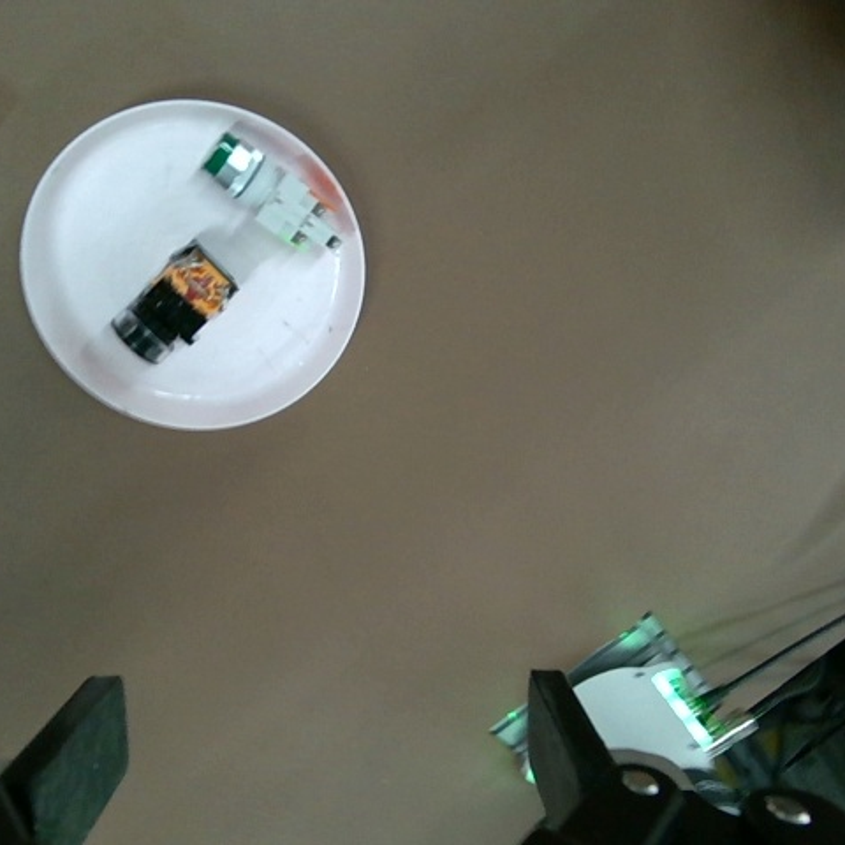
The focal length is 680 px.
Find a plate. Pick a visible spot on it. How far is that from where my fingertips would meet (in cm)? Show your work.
Where the fingertips would meet: pixel (332, 688), depth ≈ 16.4 cm
Plate: pixel (125, 194), depth ≈ 36.5 cm
Ahead = object depth - fingertip depth = 36.5 - 16.4 = 20.1 cm
Right of the fingertips ≈ -12.4 cm
Down from the fingertips ≈ -18.9 cm
Total distance = √(ahead² + right² + down²) = √(20.1² + (-12.4)² + (-18.9)²) = 30.2 cm
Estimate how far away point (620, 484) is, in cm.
55.8
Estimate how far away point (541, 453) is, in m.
0.522
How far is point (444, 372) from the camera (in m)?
0.467
